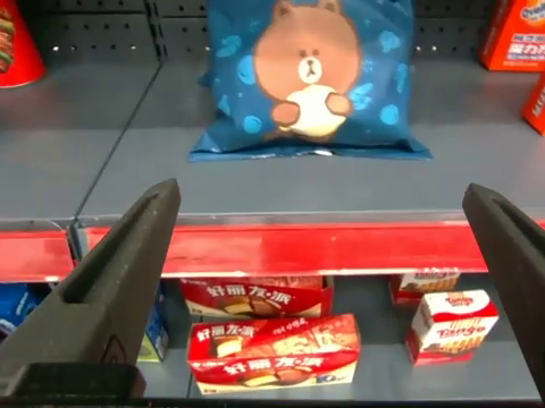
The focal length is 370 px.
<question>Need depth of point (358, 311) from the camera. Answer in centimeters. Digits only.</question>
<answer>67.3</answer>
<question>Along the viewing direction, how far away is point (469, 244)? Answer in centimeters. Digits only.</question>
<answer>27.9</answer>
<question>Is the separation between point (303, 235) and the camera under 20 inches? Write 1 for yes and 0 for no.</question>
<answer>1</answer>
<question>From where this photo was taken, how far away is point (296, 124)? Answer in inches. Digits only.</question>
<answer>12.1</answer>
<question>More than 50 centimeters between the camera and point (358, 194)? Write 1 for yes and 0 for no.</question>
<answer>0</answer>
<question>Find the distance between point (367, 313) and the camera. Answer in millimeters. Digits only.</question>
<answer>668</answer>
